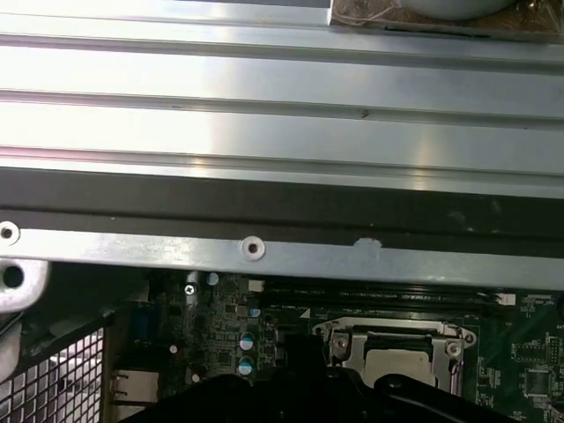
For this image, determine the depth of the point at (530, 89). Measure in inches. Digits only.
9.7
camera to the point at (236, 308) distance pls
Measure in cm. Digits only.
21.7
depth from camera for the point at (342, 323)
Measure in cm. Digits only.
21.6
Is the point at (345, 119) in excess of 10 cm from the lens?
yes
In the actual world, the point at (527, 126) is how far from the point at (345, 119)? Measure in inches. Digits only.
5.1
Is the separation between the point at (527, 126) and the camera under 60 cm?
yes
